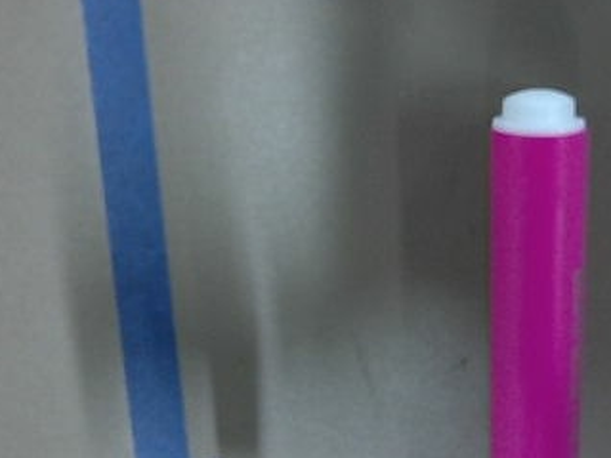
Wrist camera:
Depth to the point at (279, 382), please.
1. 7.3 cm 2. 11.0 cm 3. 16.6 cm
3

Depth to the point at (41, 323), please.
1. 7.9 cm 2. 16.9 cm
2

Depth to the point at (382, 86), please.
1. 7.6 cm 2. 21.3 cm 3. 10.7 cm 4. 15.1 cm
4

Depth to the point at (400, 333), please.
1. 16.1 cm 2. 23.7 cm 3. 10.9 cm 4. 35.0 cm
1

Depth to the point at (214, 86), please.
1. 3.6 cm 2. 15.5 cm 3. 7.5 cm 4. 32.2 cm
2

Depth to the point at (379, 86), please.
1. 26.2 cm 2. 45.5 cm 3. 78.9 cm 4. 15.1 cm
4

